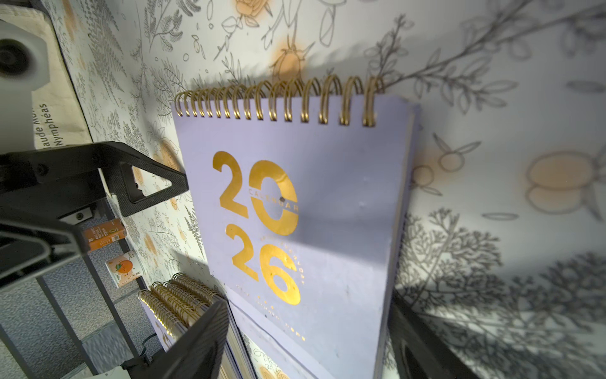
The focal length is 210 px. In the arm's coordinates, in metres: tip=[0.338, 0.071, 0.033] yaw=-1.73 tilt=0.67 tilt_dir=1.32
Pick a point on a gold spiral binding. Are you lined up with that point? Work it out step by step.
Gold spiral binding: pixel (188, 315)
Where the gripper would land if it went straight down: (321, 295)
Gap right in the picture ≈ -0.151 m
Gap up in the picture ≈ -0.114 m
Picture right, in the arm's axes = (cos(yaw), sin(yaw)) = (cos(-1.73), sin(-1.73)) = (-0.159, -0.987)
Picture up, in the arm's axes = (-sin(yaw), cos(yaw)) = (0.987, -0.159)
Move = gap right · picture right + gap up · picture up = -0.151 · (-0.159, -0.987) + (-0.114) · (0.987, -0.159) = (-0.089, 0.167) m
Goal = tip + move = (0.338, 0.071) + (-0.089, 0.167) = (0.249, 0.238) m
Distance to move = √((-0.089)² + 0.167²) = 0.189 m
Lined up (within 0.02 m)? 0.189 ≥ 0.02, so no
